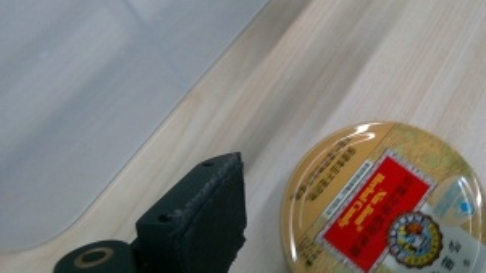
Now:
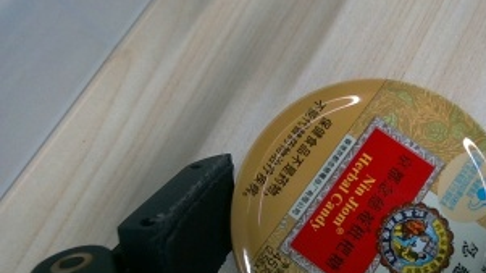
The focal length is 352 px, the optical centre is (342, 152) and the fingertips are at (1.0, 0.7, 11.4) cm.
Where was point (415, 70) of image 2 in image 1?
[417, 117]
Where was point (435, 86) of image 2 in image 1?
[432, 130]
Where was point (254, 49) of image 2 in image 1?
[294, 97]
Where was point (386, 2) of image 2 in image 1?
[396, 67]
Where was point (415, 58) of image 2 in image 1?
[417, 109]
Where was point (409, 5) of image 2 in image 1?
[413, 70]
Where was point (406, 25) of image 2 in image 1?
[410, 84]
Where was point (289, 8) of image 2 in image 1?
[322, 68]
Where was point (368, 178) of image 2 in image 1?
[381, 191]
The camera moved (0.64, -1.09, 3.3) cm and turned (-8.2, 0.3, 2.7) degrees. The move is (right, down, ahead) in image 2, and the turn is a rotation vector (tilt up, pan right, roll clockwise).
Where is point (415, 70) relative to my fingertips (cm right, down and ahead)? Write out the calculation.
Same point in image 1: (417, 117)
Lens distortion: small
Without the rotation = (417, 117) rotated by (8.2, -0.3, -2.7) degrees = (414, 62)
Disparity in y = 62 - 70 = -8 px, too small to triangulate
Depth: about 12.0 cm
Right of the camera = (x - centre x) * depth / focal length = (415 - 342) * 12.0 / 352 = 2.5 cm
Down from the camera = (y - centre y) * depth / focal length = (70 - 152) * 12.0 / 352 = -2.8 cm
Offset = (right, down, depth) - fingertips = (2.5, -2.8, 12.0) - (1.0, 0.7, 11.4) = (1.5, -3.5, 0.6) cm
Between the fingers? no
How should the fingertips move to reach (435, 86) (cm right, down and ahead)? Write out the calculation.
Same point in image 1: (432, 130)
Lens distortion: small, but the parallax is too slight for a reliable depth
Depth: about 11.9 cm
Right of the camera = (x - centre x) * depth / focal length = (435 - 342) * 11.9 / 352 = 3.1 cm
Down from the camera = (y - centre y) * depth / focal length = (86 - 152) * 11.9 / 352 = -2.2 cm
Offset = (right, down, depth) - fingertips = (3.1, -2.2, 11.9) - (1.0, 0.7, 11.4) = (2.1, -2.9, 0.5) cm
Between the fingers? no
